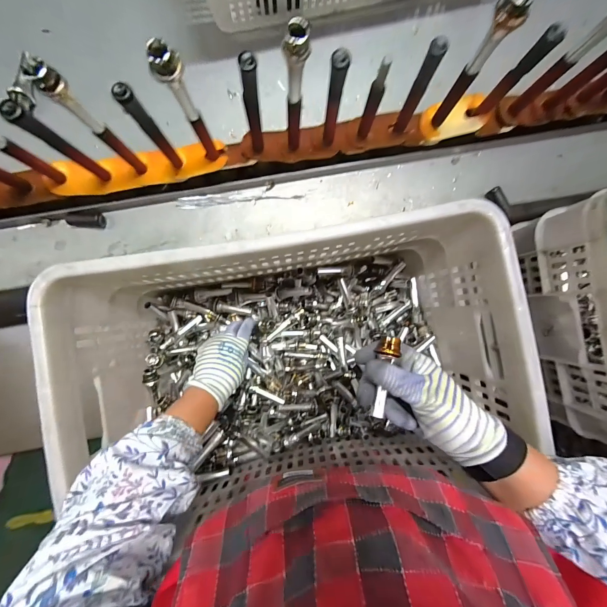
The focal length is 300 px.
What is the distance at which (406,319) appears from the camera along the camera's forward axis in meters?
0.562

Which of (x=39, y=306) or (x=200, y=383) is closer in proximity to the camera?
(x=39, y=306)

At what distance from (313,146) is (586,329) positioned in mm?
465

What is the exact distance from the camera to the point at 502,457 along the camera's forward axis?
0.899ft

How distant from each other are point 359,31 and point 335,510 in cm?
63.4

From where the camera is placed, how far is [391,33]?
0.471 metres

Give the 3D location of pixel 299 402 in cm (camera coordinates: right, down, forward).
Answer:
(-0.6, 17.8, 53.9)

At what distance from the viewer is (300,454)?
19.14 inches

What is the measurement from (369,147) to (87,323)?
1.479ft

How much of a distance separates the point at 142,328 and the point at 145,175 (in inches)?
9.66

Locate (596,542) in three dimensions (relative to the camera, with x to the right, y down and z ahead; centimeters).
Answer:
(23.6, 19.2, 24.2)

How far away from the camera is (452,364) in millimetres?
491

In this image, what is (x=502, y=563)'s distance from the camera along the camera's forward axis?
19.7cm

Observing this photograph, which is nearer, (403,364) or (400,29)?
(403,364)

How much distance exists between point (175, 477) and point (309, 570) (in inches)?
8.14

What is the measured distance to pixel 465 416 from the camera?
0.902 ft

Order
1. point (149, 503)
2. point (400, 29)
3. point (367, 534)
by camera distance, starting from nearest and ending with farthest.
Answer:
1. point (367, 534)
2. point (149, 503)
3. point (400, 29)

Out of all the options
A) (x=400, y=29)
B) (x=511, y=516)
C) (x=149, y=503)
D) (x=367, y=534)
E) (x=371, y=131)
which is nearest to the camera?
(x=367, y=534)

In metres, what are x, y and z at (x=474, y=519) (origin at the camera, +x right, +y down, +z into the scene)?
(0.125, 0.157, 0.218)

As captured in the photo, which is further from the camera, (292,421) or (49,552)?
(292,421)

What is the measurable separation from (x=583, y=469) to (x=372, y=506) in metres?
0.235

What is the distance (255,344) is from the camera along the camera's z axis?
53.8cm

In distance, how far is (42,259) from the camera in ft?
1.390
